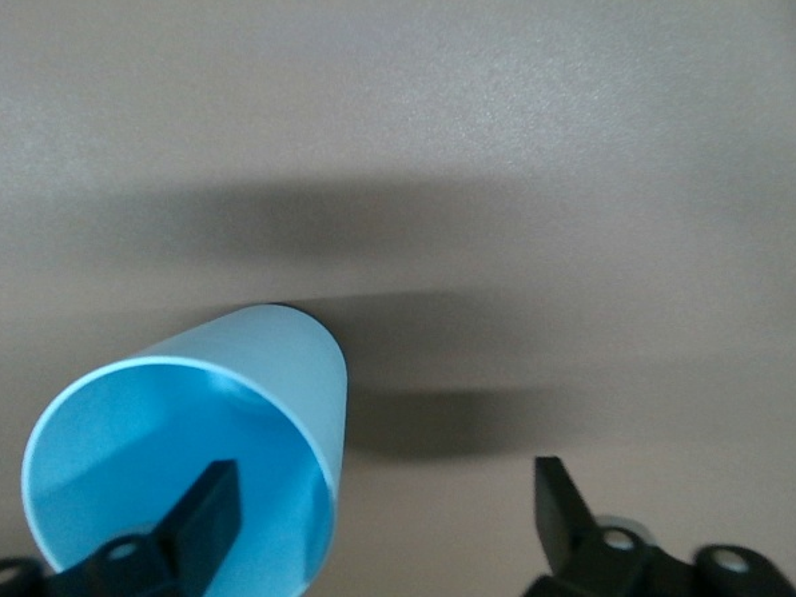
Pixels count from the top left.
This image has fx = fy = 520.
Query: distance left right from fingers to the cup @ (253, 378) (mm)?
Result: left by 32mm
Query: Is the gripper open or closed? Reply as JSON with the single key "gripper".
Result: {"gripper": "open"}
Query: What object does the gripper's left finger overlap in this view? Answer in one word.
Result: Cup
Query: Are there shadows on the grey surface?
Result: Yes, there are dark shadows on the surface.
